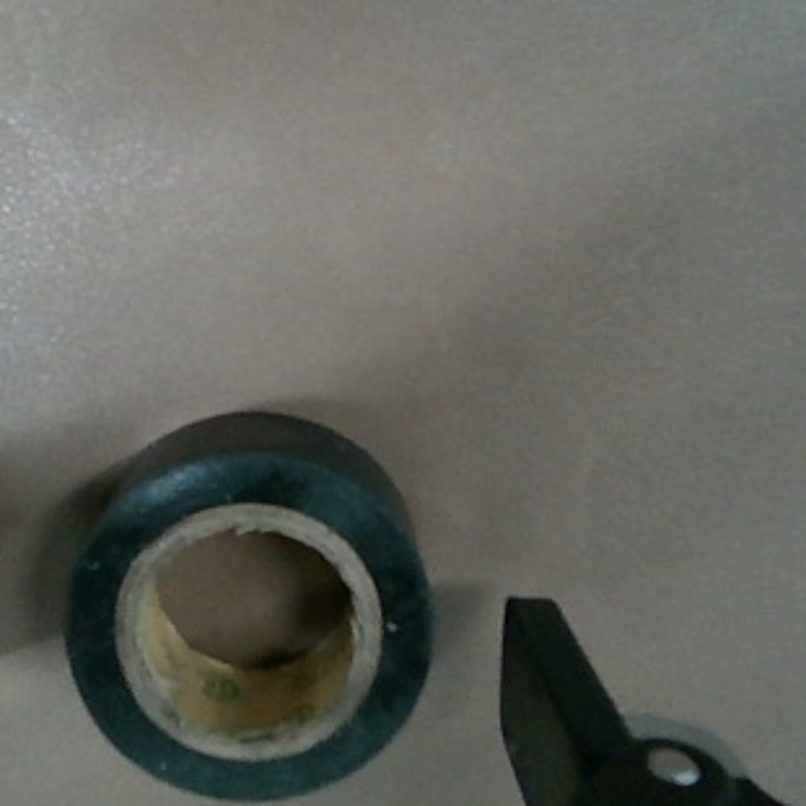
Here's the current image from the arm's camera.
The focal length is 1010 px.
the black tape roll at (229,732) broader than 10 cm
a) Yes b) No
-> b
